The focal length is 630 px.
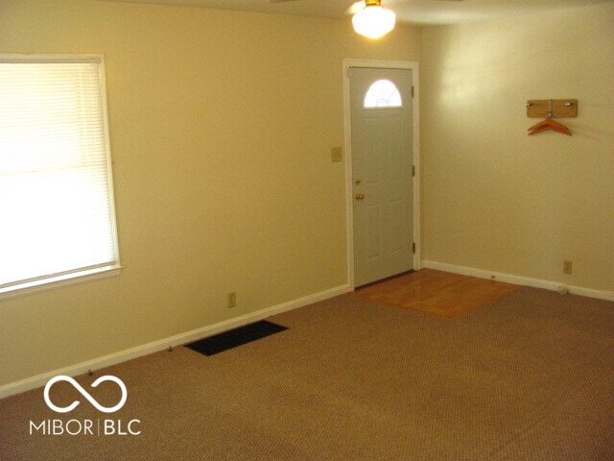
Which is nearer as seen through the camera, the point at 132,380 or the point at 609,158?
the point at 132,380

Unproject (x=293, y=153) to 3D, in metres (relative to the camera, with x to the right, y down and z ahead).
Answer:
(-0.11, -0.63, 5.16)

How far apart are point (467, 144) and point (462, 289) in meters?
1.39

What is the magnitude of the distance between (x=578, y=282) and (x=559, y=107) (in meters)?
1.51

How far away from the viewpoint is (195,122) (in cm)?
450

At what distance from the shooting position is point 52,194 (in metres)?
3.89

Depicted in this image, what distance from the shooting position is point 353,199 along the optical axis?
5719 mm

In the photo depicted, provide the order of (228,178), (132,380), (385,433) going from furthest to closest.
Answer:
1. (228,178)
2. (132,380)
3. (385,433)

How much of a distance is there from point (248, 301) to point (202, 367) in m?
0.93

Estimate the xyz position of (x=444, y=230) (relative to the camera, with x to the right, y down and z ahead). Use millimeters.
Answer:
(1391, -5, 6375)

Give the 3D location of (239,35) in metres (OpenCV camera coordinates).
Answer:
(-0.50, -1.45, 4.68)

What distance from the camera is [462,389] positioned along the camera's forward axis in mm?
3754

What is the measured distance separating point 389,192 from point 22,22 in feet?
11.7

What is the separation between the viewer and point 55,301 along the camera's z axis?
13.0 ft

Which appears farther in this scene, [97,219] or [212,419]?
[97,219]

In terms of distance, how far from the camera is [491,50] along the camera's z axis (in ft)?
18.8

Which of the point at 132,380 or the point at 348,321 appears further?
the point at 348,321

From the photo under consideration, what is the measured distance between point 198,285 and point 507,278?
2.96 metres

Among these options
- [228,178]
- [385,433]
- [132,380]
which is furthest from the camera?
[228,178]

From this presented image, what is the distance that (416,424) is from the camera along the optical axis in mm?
3342

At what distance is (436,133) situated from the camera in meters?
6.27

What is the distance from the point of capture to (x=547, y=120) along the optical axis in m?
5.39

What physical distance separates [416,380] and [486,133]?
2.88m
